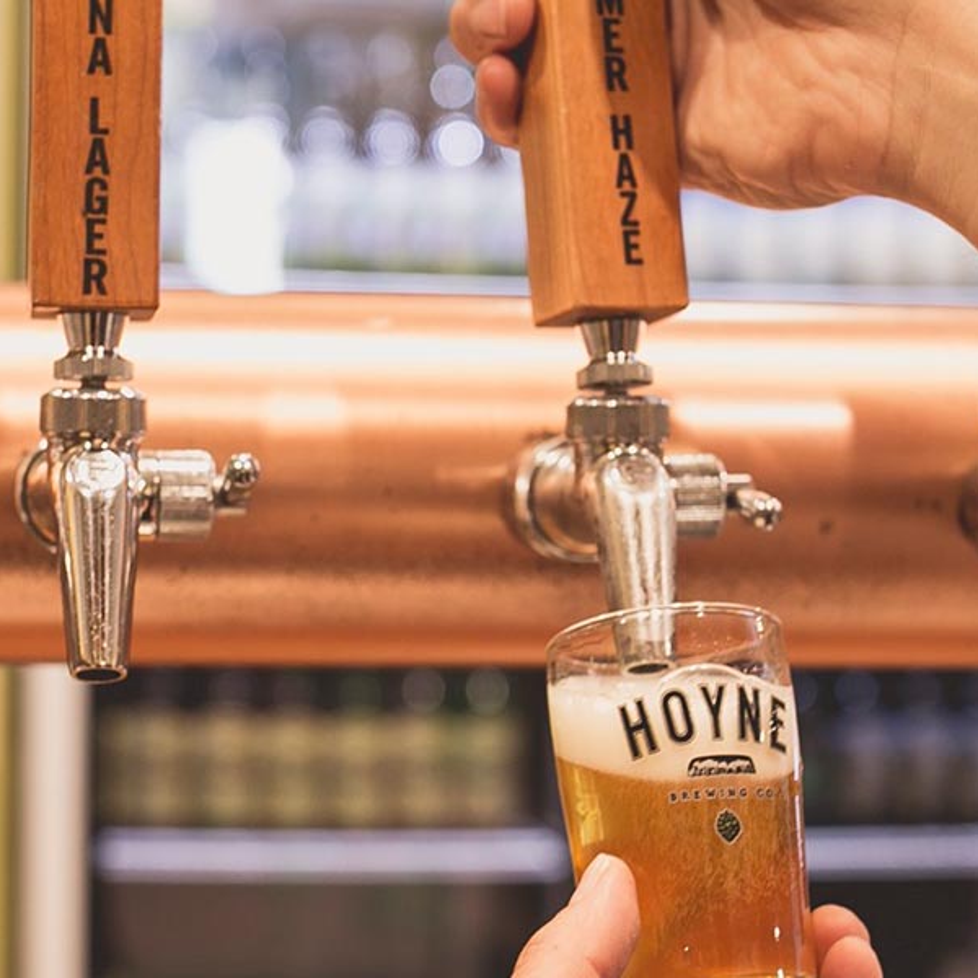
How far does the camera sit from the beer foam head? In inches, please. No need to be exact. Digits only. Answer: 33
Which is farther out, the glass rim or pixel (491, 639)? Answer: pixel (491, 639)
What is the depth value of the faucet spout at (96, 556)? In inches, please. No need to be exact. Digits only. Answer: 34
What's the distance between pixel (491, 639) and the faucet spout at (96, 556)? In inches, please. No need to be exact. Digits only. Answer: 7
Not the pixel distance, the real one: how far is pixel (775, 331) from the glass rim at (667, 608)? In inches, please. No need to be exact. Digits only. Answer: 9
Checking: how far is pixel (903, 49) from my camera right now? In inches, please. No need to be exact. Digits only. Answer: 37
